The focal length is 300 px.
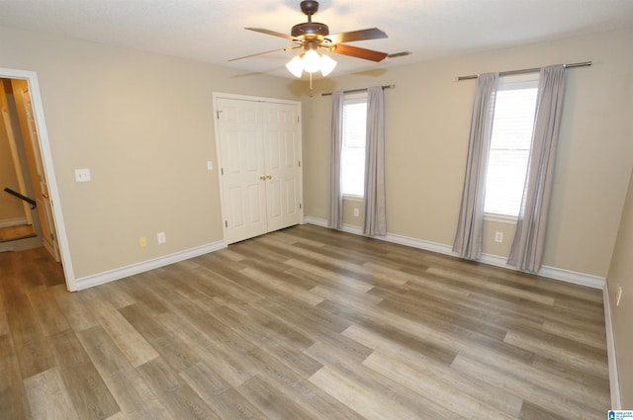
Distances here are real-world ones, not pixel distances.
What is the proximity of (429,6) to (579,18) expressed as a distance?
4.43 ft

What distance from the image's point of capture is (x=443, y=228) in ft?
13.6

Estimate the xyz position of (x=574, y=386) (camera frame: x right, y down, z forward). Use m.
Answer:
(1.66, 1.14, 1.94)

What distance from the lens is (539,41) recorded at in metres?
3.10

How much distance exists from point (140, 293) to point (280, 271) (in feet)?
4.95

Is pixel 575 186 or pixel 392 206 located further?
pixel 392 206

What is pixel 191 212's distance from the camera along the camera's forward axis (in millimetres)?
4098

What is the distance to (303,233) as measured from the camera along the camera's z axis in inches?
203

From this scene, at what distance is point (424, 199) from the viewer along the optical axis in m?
4.25

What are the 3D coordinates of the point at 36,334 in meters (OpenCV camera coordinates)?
(-2.32, 1.03, 2.49)

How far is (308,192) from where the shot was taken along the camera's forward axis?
5.70 m

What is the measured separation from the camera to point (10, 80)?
157 inches

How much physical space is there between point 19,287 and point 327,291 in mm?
3369

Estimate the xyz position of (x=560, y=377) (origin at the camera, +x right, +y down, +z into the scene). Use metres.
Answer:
(1.64, 1.12, 2.02)

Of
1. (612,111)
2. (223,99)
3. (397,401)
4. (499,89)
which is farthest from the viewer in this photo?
(223,99)

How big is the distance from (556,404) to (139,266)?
161 inches

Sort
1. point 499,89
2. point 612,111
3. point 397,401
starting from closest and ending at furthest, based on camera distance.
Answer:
point 397,401
point 612,111
point 499,89

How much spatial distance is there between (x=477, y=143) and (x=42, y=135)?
4.61 meters

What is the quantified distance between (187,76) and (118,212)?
6.10 ft

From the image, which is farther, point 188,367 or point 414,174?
point 414,174

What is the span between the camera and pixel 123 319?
270 centimetres

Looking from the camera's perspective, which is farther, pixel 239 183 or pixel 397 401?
pixel 239 183

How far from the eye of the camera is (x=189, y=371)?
210 centimetres
